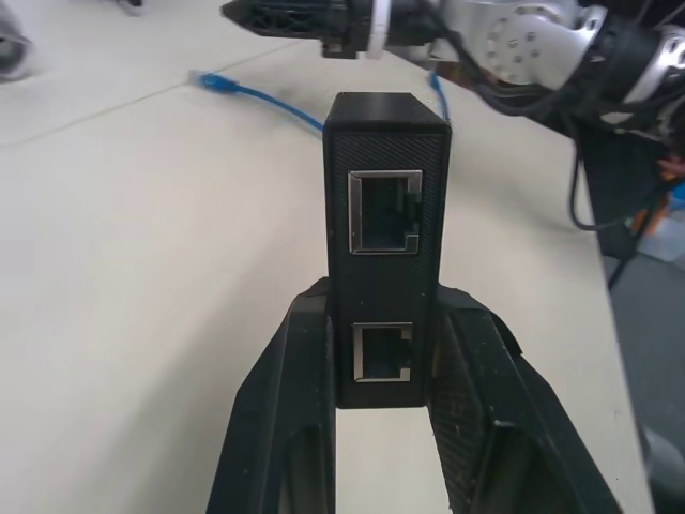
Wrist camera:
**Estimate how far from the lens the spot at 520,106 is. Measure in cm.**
around 32.0 cm

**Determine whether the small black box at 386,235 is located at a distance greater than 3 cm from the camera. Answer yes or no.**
yes

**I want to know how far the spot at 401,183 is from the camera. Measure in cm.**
around 7.3 cm

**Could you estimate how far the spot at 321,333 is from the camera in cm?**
around 7.3 cm

